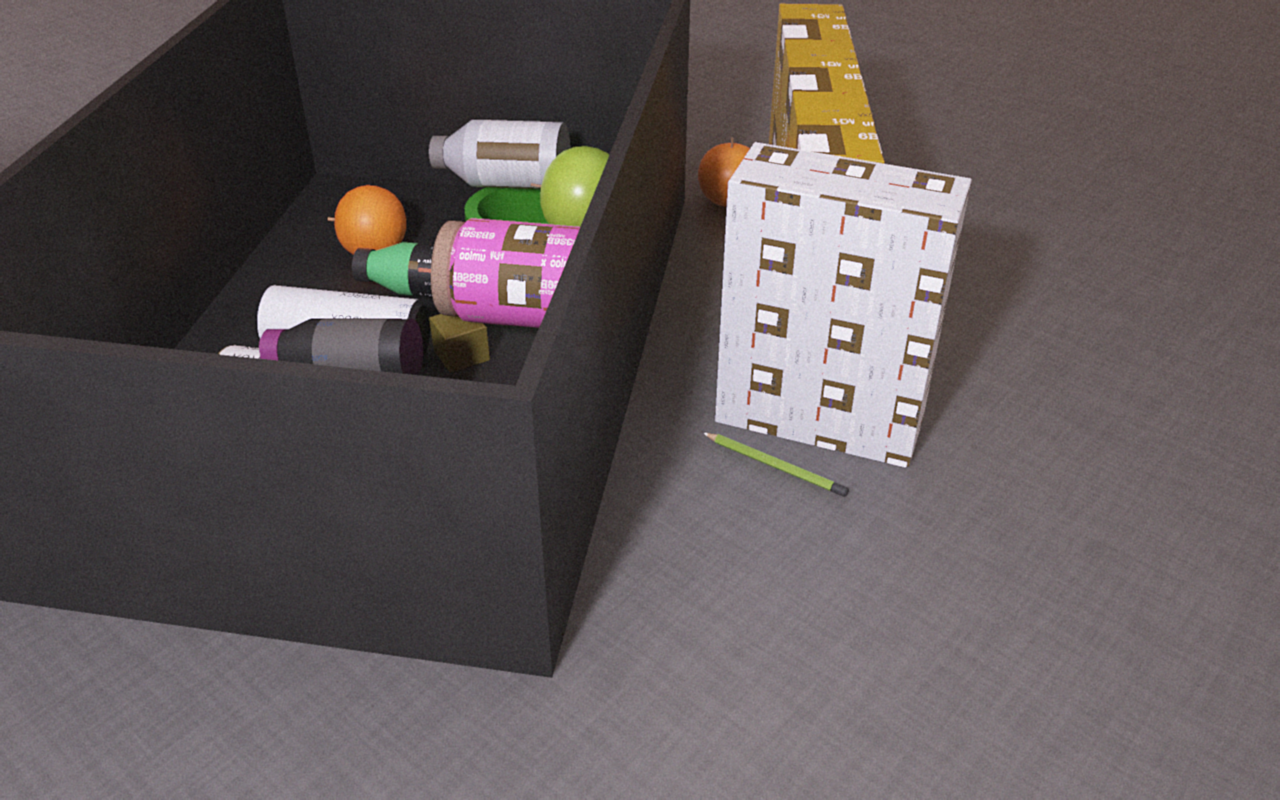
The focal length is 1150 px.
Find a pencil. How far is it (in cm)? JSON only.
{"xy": [779, 464], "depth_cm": 85.1}
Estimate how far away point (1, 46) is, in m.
1.479
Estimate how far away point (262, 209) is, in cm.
109.7
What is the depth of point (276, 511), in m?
0.654
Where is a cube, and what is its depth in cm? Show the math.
Pixel: (459, 342)
Edge pixels: (457, 317), (463, 367)
Apparent span = √((463 - 457)² + (367 - 317)²) = 50 px
Real span ≈ 4.2 cm
Distance = focal length · real span / apparent span = 1150 · 4.2 / 50 = 96.6 cm
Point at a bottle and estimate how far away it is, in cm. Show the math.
Pixel: (500, 152)
Edge pixels: (498, 187), (500, 121)
Apparent span = √((500 - 498)² + (187 - 121)²) = 66 px
Real span ≈ 5.9 cm
Distance = focal length · real span / apparent span = 1150 · 5.9 / 66 = 102.8 cm
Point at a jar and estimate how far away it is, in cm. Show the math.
Pixel: (498, 270)
Edge pixels: (498, 324), (507, 221)
Apparent span = √((507 - 498)² + (324 - 221)²) = 103 px
Real span ≈ 8.0 cm
Distance = focal length · real span / apparent span = 1150 · 8.0 / 103 = 89.3 cm
